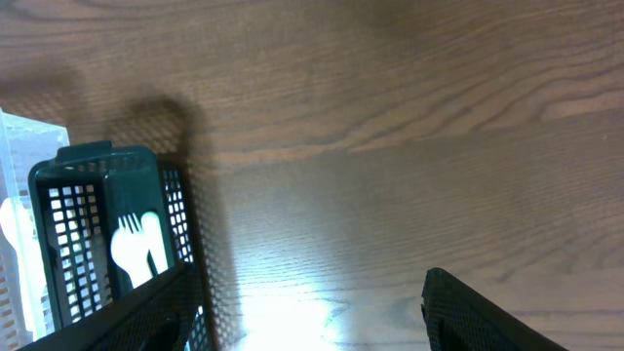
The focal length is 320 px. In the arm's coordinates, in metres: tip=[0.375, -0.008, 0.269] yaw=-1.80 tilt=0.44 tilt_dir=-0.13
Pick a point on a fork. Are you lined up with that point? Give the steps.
Fork: pixel (129, 242)
Spot straight below the gripper: (320, 205)
Error right in the picture ≈ -0.226 m
Error up in the picture ≈ -0.047 m
Picture right, in the arm's axes = (cos(yaw), sin(yaw)) = (cos(-1.80), sin(-1.80)) = (-0.227, -0.974)
Picture up, in the arm's axes = (-sin(yaw), cos(yaw)) = (0.974, -0.227)
Move = error right · picture right + error up · picture up = -0.226 · (-0.227, -0.974) + (-0.047) · (0.974, -0.227) = (0.006, 0.231) m
Goal = tip + move = (0.375, -0.008) + (0.006, 0.231) = (0.381, 0.223) m
Distance to move = √(0.006² + 0.231²) = 0.231 m
Lined up (within 0.02 m)? 0.231 ≥ 0.02, so no
